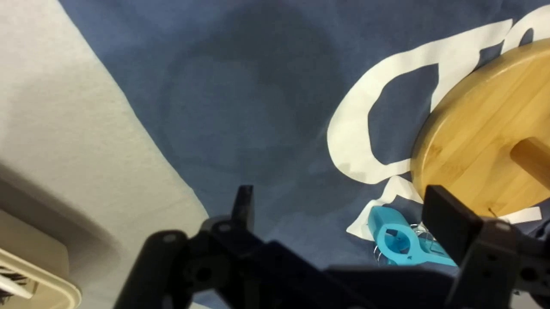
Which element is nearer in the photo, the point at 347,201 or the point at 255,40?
the point at 255,40

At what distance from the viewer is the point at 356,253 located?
0.33 meters

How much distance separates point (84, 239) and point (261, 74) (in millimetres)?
213

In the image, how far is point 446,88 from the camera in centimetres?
21.9

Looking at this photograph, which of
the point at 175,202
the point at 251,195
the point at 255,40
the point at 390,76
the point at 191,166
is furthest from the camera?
the point at 175,202

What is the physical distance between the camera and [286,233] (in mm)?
295

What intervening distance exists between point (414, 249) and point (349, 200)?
0.268ft

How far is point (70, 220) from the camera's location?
259 mm

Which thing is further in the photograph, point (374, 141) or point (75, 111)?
point (374, 141)

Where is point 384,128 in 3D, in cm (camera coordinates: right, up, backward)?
(8.1, 1.9, -23.5)

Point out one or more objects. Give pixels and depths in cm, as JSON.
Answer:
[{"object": "small cyan-blue plastic peg", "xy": [412, 249], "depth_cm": 29.2}]

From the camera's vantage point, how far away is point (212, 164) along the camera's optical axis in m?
0.24

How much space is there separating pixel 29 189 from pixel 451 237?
27.8cm

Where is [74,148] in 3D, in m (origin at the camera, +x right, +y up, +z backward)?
(-0.140, 0.005, -0.220)

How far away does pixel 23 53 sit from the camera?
0.18 metres

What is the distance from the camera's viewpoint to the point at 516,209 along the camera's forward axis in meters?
0.29

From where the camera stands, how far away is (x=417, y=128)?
0.781 feet

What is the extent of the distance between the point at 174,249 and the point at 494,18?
0.723 feet
